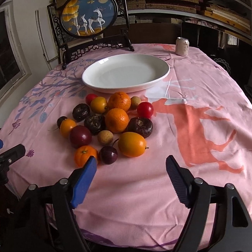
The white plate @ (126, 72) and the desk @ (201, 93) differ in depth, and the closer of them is the desk.
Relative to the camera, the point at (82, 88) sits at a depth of 33 centimeters.
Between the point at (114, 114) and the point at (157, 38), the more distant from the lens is the point at (157, 38).
